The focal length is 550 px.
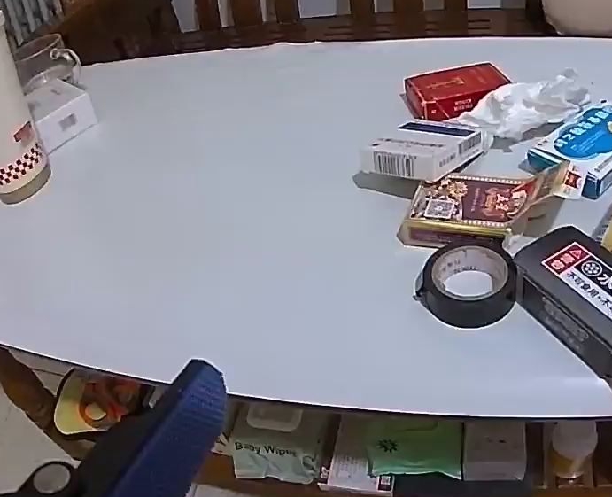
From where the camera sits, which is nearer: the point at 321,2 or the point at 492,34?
the point at 492,34

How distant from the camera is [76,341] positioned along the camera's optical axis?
0.353m

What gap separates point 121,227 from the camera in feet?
1.431

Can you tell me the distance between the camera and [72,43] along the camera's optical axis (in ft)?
3.922

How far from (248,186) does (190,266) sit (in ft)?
0.297

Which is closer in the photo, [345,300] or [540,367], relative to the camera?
[540,367]

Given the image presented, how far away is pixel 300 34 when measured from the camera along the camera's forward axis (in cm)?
135.2

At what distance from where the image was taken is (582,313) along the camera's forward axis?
24.2 cm

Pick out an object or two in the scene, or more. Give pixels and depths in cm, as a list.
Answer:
- brown-and-gold carton (469, 208): 32.9 cm
- black box (602, 297): 24.5 cm
- crumpled white tissue (531, 102): 40.3 cm
- white table (182, 217): 42.7 cm
- barcode (391, 163): 36.4 cm
- blue-and-white box (595, 144): 34.6 cm

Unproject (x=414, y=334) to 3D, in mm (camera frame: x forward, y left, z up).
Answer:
(295, -59, -48)

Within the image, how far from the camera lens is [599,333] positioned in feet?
0.759

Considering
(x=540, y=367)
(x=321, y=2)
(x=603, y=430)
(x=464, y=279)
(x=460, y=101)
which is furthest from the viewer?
(x=321, y=2)

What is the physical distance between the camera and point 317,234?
1.235ft

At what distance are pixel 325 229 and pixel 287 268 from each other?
4.2 cm

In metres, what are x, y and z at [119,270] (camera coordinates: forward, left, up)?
(0.396, 0.143, -0.018)

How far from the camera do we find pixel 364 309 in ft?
1.040

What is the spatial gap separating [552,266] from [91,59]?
4.474 feet

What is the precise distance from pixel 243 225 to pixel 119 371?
0.141 m
